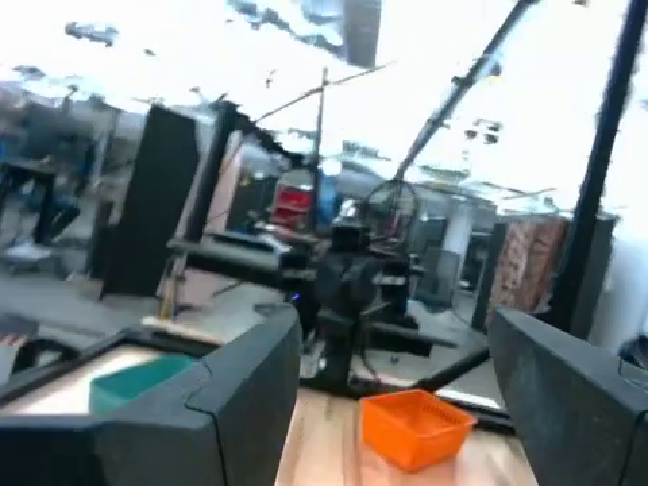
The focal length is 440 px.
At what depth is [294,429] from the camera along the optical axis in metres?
0.606

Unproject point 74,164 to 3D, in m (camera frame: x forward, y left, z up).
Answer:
(4.402, 2.394, 0.762)

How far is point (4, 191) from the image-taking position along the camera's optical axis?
4228 millimetres

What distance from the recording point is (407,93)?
4300 mm

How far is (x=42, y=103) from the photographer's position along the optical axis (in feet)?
13.928

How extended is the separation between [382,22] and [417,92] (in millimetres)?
724

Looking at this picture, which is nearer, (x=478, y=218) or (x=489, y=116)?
(x=489, y=116)

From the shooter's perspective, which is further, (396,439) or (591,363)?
(396,439)

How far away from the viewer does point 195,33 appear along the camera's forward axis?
4.256m

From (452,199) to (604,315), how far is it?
6.144 ft

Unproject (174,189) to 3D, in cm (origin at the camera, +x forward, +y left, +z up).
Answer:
(359.5, 118.2, 42.5)

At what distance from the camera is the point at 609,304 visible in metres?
3.700

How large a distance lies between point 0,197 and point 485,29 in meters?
4.761

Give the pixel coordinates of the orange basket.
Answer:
(417, 425)

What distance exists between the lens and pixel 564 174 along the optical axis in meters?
4.321

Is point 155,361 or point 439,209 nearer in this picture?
point 155,361

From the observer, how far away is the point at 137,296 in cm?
356.9

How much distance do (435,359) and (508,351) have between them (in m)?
1.125
